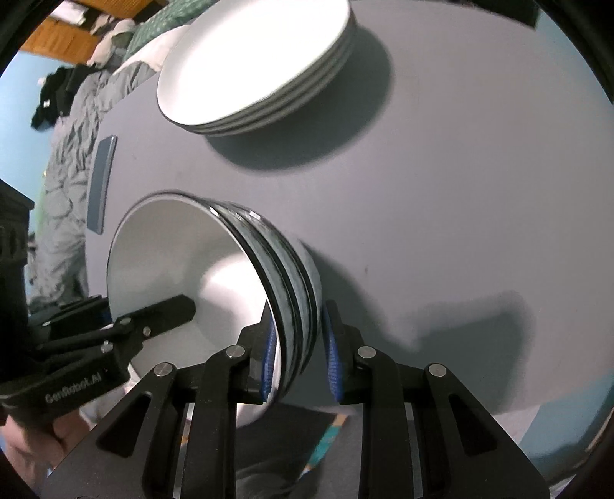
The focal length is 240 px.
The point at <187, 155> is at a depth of 20.7 centimeters.
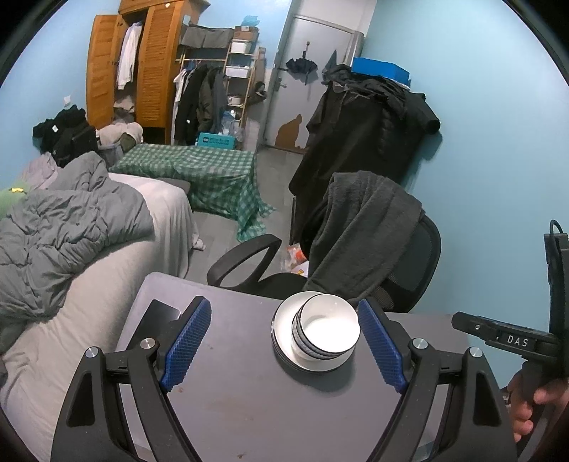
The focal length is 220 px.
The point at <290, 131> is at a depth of 245.3 centimeters.
